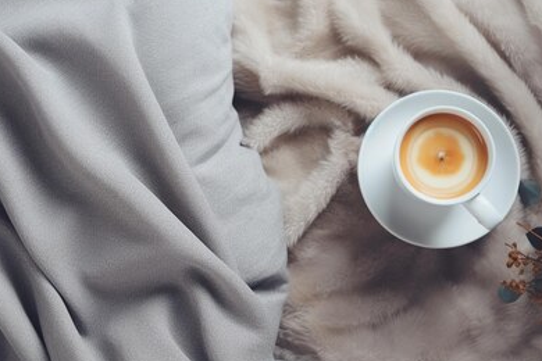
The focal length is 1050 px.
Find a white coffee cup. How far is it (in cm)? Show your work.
Location: (463, 199)
Edge pixels: (416, 114), (495, 225)
Size in pixels = √((495 − 416)² + (225 − 114)²) = 136 px
Actual size ≈ 11.6 cm
Depth = focal length × actual size ÷ size in pixels = 1050 × 11.6 ÷ 136 = 89.6 cm
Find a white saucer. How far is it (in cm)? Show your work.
Location: (414, 210)
Edge pixels: (359, 178), (519, 171)
Size in pixels = √((519 − 359)² + (178 − 171)²) = 160 px
Actual size ≈ 14.3 cm
Depth = focal length × actual size ÷ size in pixels = 1050 × 14.3 ÷ 160 = 93.8 cm
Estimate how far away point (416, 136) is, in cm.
91.6
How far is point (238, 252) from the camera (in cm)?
88.9
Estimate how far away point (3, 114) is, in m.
0.851
